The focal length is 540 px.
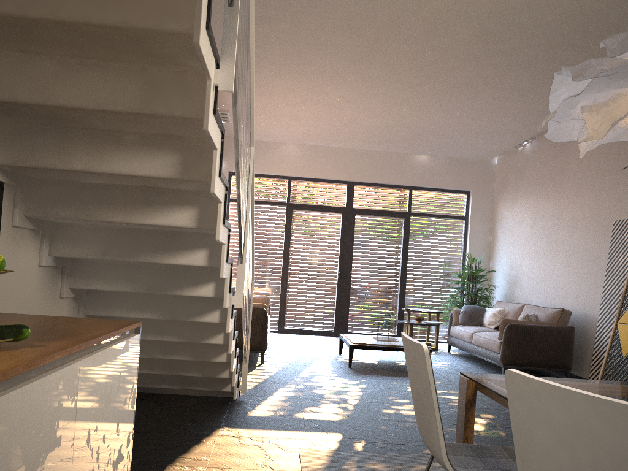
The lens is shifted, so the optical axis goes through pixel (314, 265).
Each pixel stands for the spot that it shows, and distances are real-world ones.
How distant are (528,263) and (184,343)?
21.3 feet

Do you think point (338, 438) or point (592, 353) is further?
point (592, 353)

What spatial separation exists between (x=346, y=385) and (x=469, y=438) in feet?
10.6

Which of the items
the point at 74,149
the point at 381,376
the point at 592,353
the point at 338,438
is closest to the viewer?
the point at 74,149

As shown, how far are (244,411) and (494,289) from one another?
6837 millimetres

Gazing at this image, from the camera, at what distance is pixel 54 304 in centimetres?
287

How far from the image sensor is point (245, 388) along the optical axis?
15.7 feet

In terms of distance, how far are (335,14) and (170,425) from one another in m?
3.66

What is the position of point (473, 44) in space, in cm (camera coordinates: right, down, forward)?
(152, -210, 517)

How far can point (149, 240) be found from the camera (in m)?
2.73

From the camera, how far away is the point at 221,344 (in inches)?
143

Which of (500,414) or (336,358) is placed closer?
(500,414)

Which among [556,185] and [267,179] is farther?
[267,179]

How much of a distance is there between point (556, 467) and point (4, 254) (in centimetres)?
221

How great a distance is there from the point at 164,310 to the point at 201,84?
176 centimetres

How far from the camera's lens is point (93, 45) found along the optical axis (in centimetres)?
173

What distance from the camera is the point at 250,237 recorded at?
3947 mm

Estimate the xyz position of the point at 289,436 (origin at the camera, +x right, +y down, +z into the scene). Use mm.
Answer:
(-168, 1184, 3761)

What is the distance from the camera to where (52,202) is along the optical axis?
7.91ft

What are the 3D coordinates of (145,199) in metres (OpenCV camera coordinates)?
(-0.76, -0.30, 2.44)

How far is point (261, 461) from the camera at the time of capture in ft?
10.6

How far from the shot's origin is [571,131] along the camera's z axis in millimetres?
2084

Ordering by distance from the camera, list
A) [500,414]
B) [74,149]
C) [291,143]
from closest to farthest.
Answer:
[74,149] → [500,414] → [291,143]
